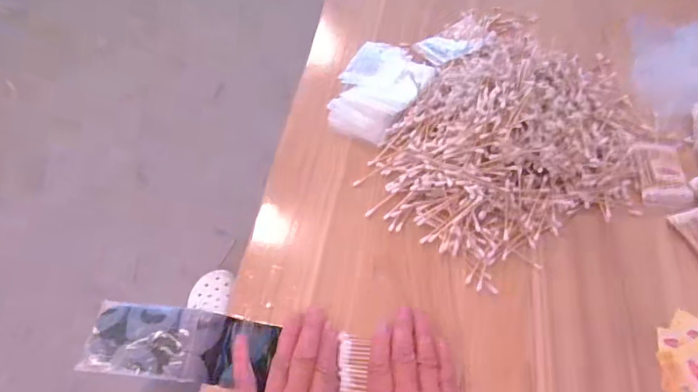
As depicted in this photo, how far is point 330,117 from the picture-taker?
609 millimetres

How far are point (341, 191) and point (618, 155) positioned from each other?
0.327 meters

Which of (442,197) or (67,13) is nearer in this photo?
(442,197)

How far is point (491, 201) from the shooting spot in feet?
1.729

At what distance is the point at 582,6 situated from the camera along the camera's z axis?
2.584 ft

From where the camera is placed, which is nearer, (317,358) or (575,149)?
(317,358)

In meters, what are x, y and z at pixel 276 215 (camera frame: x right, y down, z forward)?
(-0.079, 0.021, 0.535)

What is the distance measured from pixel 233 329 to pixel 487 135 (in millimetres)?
329

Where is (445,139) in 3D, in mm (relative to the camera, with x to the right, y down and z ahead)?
(110, -64, 558)

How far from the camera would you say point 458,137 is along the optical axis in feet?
1.786

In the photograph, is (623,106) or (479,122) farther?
(623,106)

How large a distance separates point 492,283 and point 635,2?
596 millimetres

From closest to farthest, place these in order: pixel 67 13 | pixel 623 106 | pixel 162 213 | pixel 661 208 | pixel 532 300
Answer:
pixel 532 300 < pixel 661 208 < pixel 623 106 < pixel 162 213 < pixel 67 13

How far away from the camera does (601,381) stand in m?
0.448

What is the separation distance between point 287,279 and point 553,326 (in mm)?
264

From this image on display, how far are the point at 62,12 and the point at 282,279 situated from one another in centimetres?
131.7

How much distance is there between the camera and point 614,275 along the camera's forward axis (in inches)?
20.16

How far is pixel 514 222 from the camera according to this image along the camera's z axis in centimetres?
52.1

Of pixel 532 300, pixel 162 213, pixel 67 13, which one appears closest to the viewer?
pixel 532 300

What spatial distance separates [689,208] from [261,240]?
0.466 m

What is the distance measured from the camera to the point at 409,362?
0.432 metres

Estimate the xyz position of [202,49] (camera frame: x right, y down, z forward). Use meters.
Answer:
(-0.405, -0.405, 1.356)

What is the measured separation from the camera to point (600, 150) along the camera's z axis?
573 millimetres
